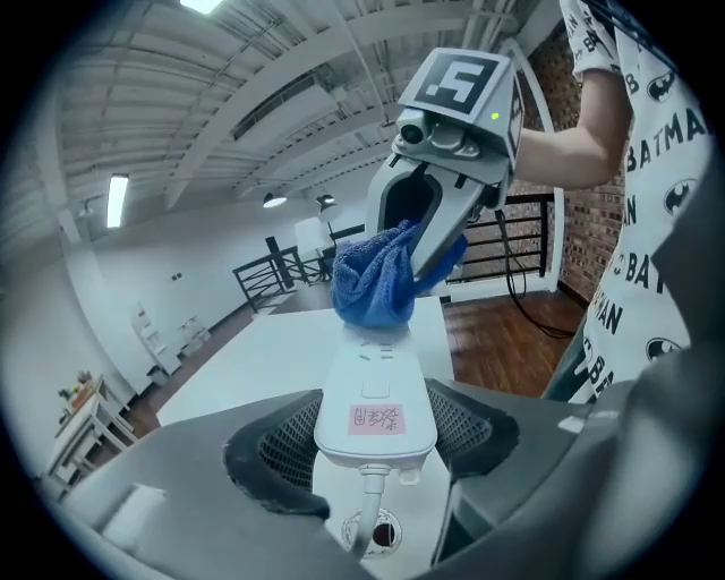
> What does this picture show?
A gripper holds a white power strip above a white table while a second, hand-held gripper presses a blue cloth against its far end, in a large room with a white ceiling.
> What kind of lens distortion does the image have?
Strong fisheye distortion with dark corners.
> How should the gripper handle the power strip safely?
Hold it firmly by its plastic body rather than pulling on the cord, and keep it dry.
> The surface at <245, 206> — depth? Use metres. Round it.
Approx. 3.67m.
